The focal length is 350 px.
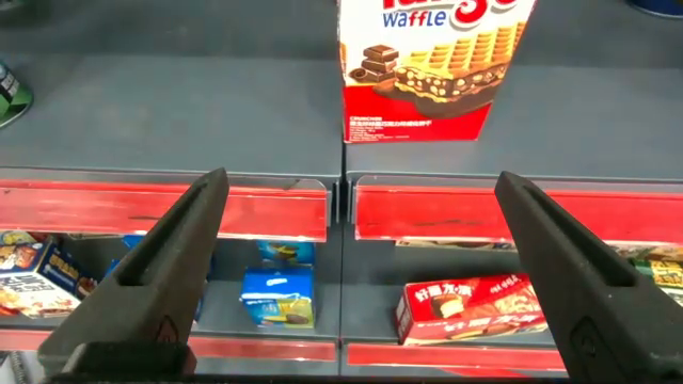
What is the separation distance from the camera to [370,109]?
8.78 inches

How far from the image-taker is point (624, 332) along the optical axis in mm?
67

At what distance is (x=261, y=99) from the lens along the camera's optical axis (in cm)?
28.0

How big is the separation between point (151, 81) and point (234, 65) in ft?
0.232

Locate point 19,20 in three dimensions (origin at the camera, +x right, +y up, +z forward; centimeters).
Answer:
(-32.7, 17.4, 35.6)

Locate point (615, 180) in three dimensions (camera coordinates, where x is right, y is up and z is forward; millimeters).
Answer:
(179, 6, 224)

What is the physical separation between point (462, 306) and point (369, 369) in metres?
0.200

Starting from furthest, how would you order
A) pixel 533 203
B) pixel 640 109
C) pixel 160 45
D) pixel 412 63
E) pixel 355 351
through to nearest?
1. pixel 355 351
2. pixel 160 45
3. pixel 640 109
4. pixel 412 63
5. pixel 533 203

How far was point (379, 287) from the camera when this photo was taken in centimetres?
60.7

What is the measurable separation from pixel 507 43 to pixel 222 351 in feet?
1.921

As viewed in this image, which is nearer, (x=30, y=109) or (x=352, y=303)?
(x=30, y=109)

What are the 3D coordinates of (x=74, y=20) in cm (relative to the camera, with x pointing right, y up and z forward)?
(-27.3, 17.5, 35.6)

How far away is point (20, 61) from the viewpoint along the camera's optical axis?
311 millimetres

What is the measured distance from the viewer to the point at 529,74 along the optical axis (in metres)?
0.295

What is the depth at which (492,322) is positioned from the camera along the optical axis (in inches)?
19.17

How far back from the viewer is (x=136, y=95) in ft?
0.931

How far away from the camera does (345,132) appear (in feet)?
0.788

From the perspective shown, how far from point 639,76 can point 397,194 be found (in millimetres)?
247

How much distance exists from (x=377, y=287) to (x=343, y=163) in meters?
0.416

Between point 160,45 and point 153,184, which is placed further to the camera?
point 160,45

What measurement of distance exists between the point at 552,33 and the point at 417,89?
0.718 ft

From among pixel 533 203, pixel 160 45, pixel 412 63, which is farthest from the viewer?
pixel 160 45

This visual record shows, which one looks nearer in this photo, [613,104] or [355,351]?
[613,104]
